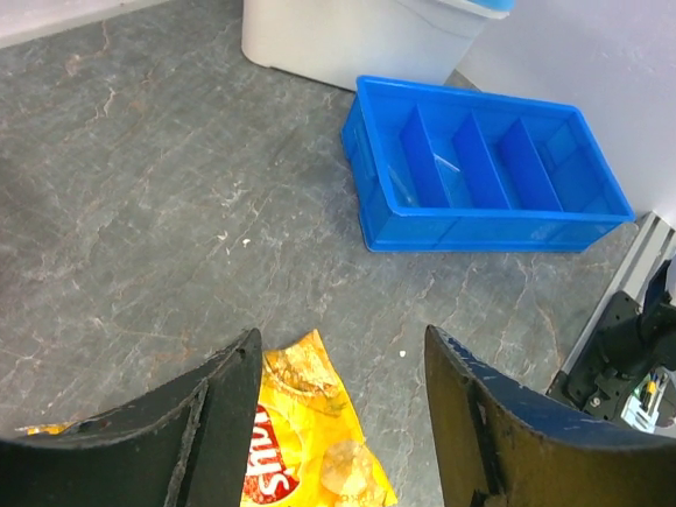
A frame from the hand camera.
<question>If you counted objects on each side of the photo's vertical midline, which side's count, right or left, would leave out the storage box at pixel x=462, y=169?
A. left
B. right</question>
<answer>A. left</answer>
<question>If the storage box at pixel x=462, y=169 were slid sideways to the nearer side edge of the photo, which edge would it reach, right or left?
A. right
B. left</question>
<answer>A. right</answer>
